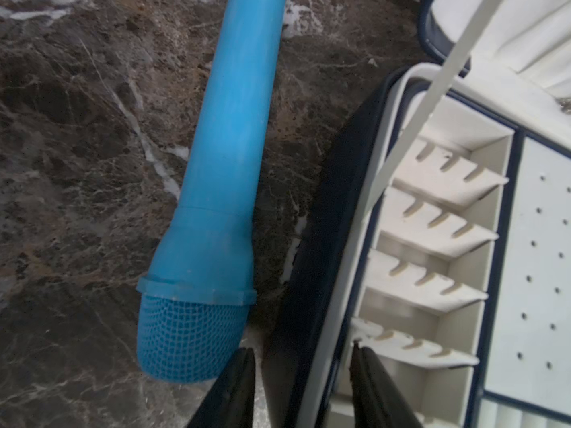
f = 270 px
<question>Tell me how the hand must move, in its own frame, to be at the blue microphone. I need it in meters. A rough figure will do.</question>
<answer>Left: 0.03 metres; up: 0.04 metres; forward: 0.05 metres</answer>
